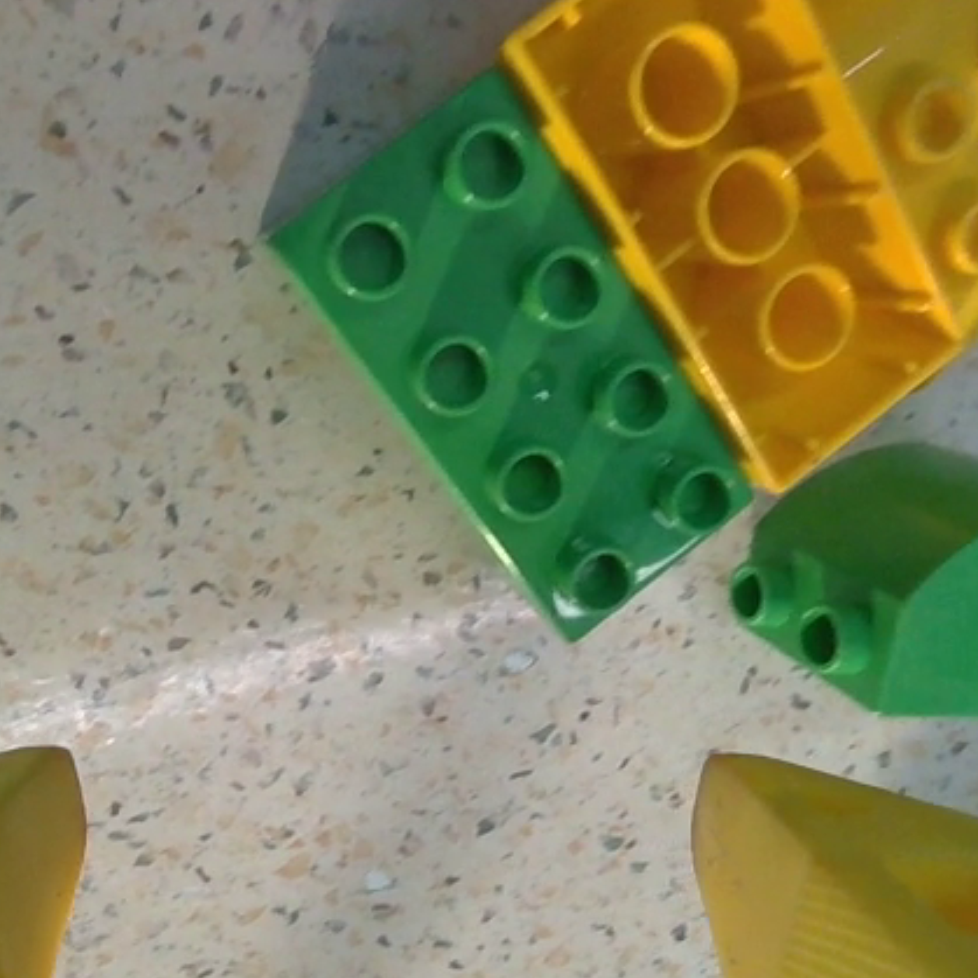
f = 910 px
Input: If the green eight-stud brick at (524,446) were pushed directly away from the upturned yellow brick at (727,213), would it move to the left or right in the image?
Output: left
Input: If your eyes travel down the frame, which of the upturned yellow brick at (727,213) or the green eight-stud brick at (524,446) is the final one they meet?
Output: the green eight-stud brick
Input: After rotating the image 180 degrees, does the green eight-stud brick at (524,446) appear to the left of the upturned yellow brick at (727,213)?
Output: no
